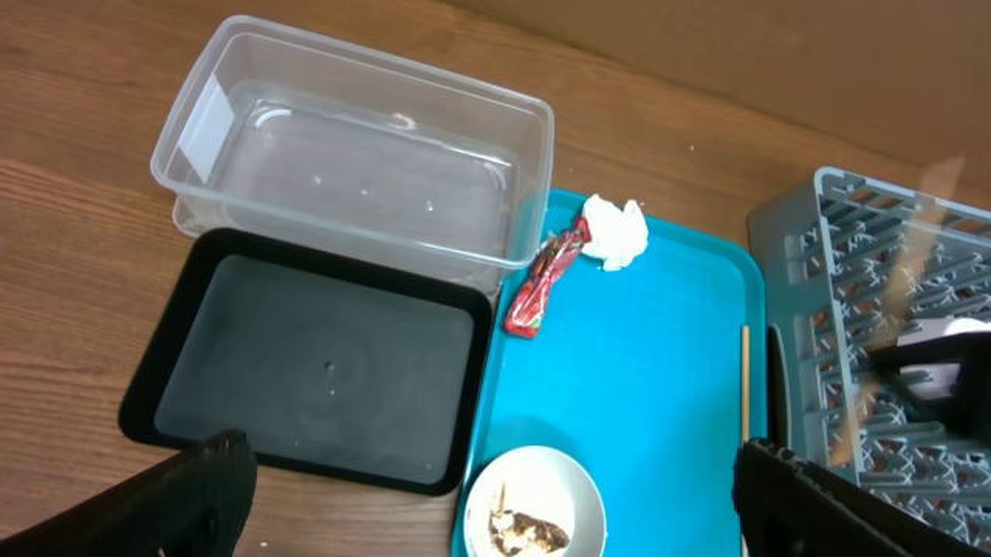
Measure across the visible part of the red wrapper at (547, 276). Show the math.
True size ~ 14.1 cm
Edge pixels: (514, 334), (581, 217)
Size in the image = sqrt((581 - 514)**2 + (334 - 217)**2) = 135 px
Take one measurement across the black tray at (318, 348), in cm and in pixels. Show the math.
True size ~ 27.1 cm
Edge pixels: (157, 330), (476, 392)
Size in the image = sqrt((476 - 157)**2 + (392 - 330)**2) = 325 px
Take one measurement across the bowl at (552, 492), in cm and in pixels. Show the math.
True size ~ 11.4 cm
Edge pixels: (468, 501), (601, 501)
Size in the image = 601 - 468 = 133 px
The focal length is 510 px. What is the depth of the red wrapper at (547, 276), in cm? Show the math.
Distance from the camera = focal length * true size / size in the image = 510 * 14.1 / 135 = 53.3 cm
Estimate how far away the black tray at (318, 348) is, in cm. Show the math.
Distance from the camera = focal length * true size / size in the image = 510 * 27.1 / 325 = 42.5 cm
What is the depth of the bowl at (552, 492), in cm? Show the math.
Distance from the camera = focal length * true size / size in the image = 510 * 11.4 / 133 = 43.7 cm
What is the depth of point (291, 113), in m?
0.533
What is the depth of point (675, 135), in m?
0.662
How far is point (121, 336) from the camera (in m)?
0.425
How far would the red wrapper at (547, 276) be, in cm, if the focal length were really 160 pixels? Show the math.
Distance from the camera = focal length * true size / size in the image = 160 * 14.1 / 135 = 16.7 cm
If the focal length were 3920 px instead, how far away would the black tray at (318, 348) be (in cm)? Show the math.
Distance from the camera = focal length * true size / size in the image = 3920 * 27.1 / 325 = 326.9 cm
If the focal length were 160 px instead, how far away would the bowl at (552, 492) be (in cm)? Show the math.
Distance from the camera = focal length * true size / size in the image = 160 * 11.4 / 133 = 13.7 cm
